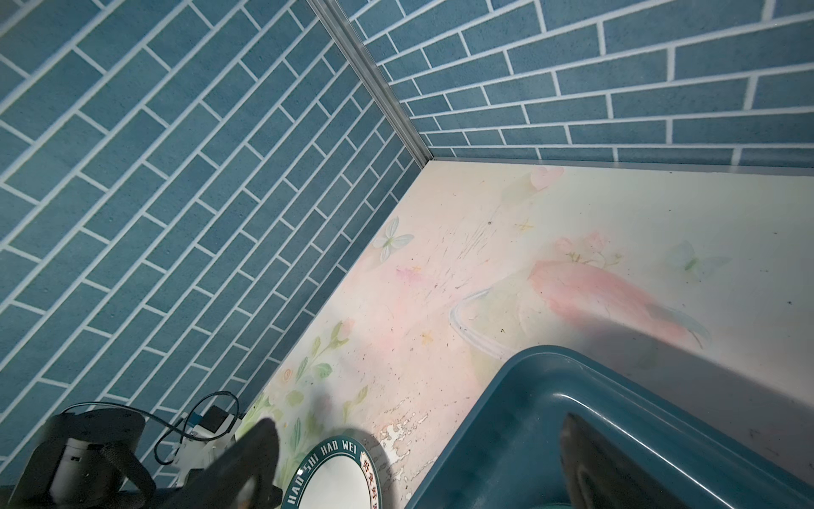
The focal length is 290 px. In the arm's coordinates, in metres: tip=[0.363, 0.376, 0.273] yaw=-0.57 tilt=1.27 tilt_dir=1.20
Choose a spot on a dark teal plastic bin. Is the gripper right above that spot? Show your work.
Dark teal plastic bin: pixel (496, 467)
Going straight down, the gripper lands at: (567, 503)
Gap right in the image ≈ -0.056 m
Gap up in the image ≈ 0.030 m
Image right, in the arm's axes = (cos(yaw), sin(yaw)) = (cos(-0.57), sin(-0.57)) = (0.842, -0.540)
Image up, in the arm's axes = (-sin(yaw), cos(yaw)) = (0.540, 0.842)
Move = gap right * image right + gap up * image up = -0.056 * (0.842, -0.540) + 0.030 * (0.540, 0.842) = (-0.031, 0.056) m
New position = tip + move = (0.363, 0.376) + (-0.031, 0.056) = (0.332, 0.432) m
Length of the move = sqrt((-0.031)^2 + 0.056^2) = 0.064 m
Lined up (within 0.02 m)? 0.064 >= 0.02, so no
